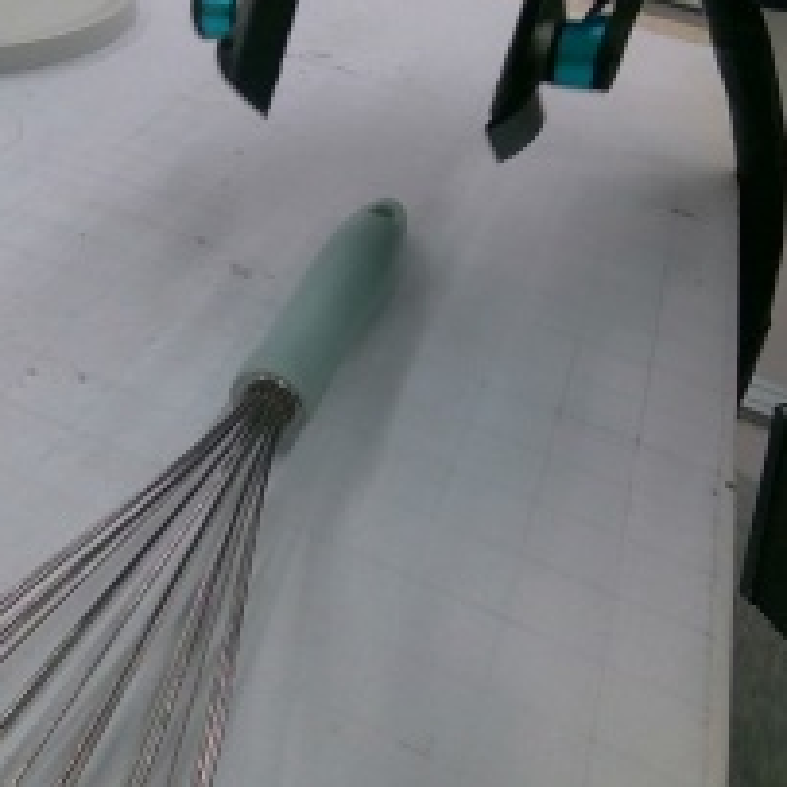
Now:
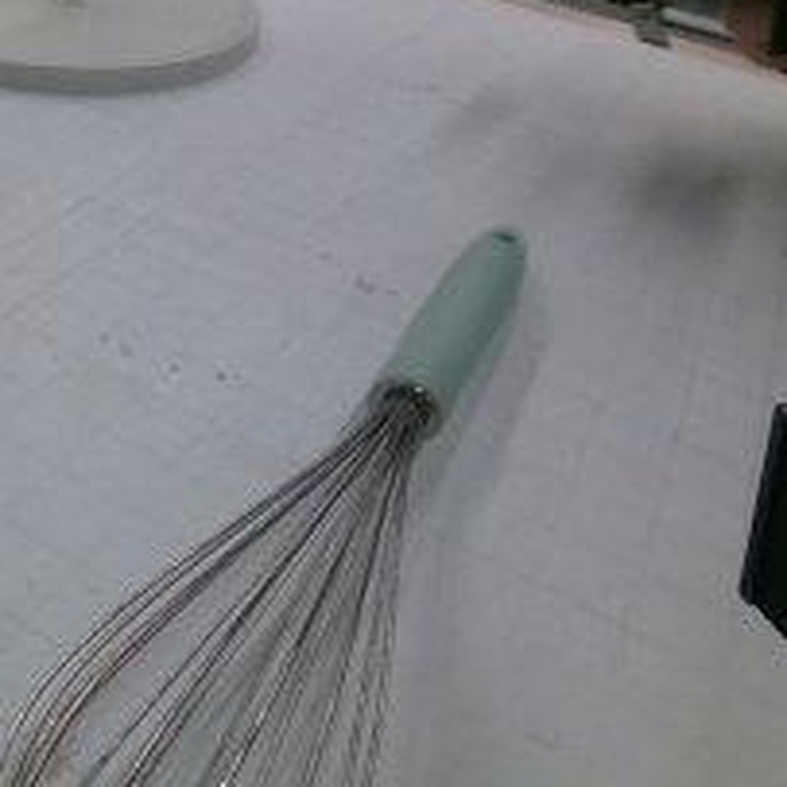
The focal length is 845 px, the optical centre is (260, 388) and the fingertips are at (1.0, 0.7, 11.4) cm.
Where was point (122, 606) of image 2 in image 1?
out of view
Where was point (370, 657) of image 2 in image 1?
[222, 672]
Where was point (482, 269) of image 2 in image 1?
[357, 246]
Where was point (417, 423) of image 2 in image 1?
[282, 417]
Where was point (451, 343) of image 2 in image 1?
[320, 328]
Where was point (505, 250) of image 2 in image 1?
[382, 224]
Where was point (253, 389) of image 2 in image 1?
[117, 389]
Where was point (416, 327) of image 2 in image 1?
[287, 313]
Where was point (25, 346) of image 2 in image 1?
out of view
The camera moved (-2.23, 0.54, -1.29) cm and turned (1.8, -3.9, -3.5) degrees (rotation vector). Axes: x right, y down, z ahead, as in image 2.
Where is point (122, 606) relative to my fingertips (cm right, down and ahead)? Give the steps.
Same point in image 1: out of view, so can't triangulate
Depth ≈ 19.1 cm
Right of the camera = (x - centre x) * depth / focal length = (122 - 260) * 19.1 / 845 = -3.1 cm
Down from the camera = (y - centre y) * depth / focal length = (606 - 388) * 19.1 / 845 = 4.9 cm
From the fingertips = (right, down, depth) - fingertips = (-3.1, 4.9, 19.1) - (1.0, 0.7, 11.4) = (-4.1, 4.2, 7.7) cm
Would closing now pinch that exact spot? no
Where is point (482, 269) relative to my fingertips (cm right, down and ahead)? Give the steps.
Same point in image 1: (357, 246)
Lens distortion: small
With the camera's turn undone = (357, 246) rotated by (-1.8, 3.9, 3.5) degrees = (423, 280)
Shift in x = 423 - 482 = -59 px
Pixels from centre = 423 - 260 = 163 px
Depth = (focal length * move right - pixels from centre * move ahead) / shift = (845 * (-2.23) - 163 * (-1.29)) / (-59) = (-1884.35 - (-210.27)) / (-59) = -1674.08 / (-59) = 28.4 cm
Right of the camera = (x - centre x) * depth / focal length = (482 - 260) * 28.4 / 845 = 7.5 cm
Down from the camera = (y - centre y) * depth / focal length = (269 - 388) * 28.4 / 845 = -4.0 cm
From the fingertips = (right, down, depth) - fingertips = (7.5, -4.0, 28.4) - (1.0, 0.7, 11.4) = (6.5, -4.7, 17.0) cm
Would closing now pinch that exact spot? no
